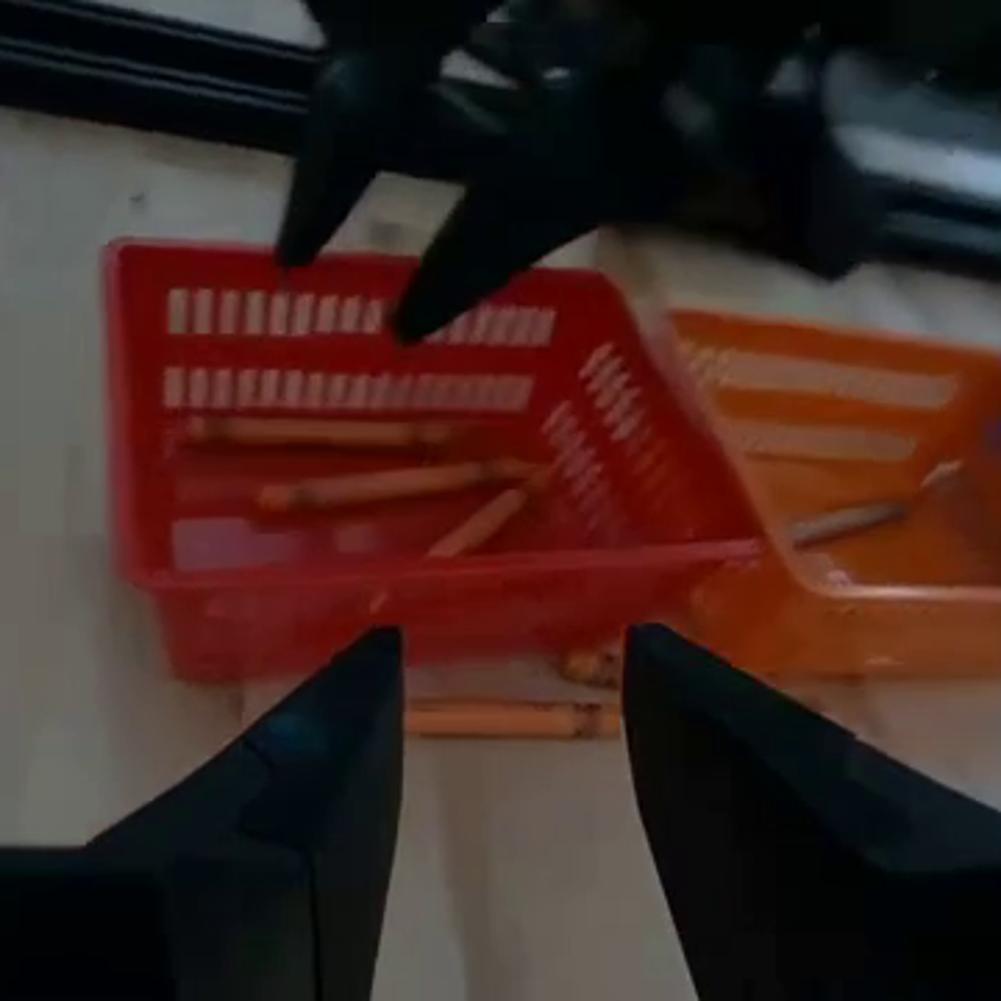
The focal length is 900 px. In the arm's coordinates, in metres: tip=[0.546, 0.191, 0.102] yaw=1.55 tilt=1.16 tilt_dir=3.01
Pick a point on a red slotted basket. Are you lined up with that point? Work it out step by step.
Red slotted basket: pixel (365, 457)
Going straight down, the gripper lands at: (355, 959)
Error right in the picture ≈ -0.006 m
Error up in the picture ≈ 0.146 m
Picture right, in the arm's axes = (cos(yaw), sin(yaw)) = (cos(1.55), sin(1.55)) = (0.021, 1.000)
Picture up, in the arm's axes = (-sin(yaw), cos(yaw)) = (-1.000, 0.021)
Move = error right × picture right + error up × picture up = -0.006 × (0.021, 1.000) + 0.146 × (-1.000, 0.021) = (-0.146, -0.003) m
New position = tip + move = (0.546, 0.191) + (-0.146, -0.003) = (0.400, 0.188) m
Distance to move = √((-0.146)² + (-0.003)²) = 0.146 m
Lined up (within 0.02 m)? 0.146 ≥ 0.02, so no
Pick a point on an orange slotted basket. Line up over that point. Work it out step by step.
Orange slotted basket: pixel (918, 487)
Going straight down, the gripper lands at: (355, 959)
Error right in the picture ≈ 0.205 m
Error up in the picture ≈ 0.181 m
Picture right, in the arm's axes = (cos(yaw), sin(yaw)) = (cos(1.55), sin(1.55)) = (0.021, 1.000)
Picture up, in the arm's axes = (-sin(yaw), cos(yaw)) = (-1.000, 0.021)
Move = error right × picture right + error up × picture up = 0.205 × (0.021, 1.000) + 0.181 × (-1.000, 0.021) = (-0.177, 0.209) m
New position = tip + move = (0.546, 0.191) + (-0.177, 0.209) = (0.369, 0.400) m
Distance to move = √((-0.177)² + 0.209²) = 0.274 m
Lined up to begin with (within 0.02 m)? 0.274 ≥ 0.02, so no
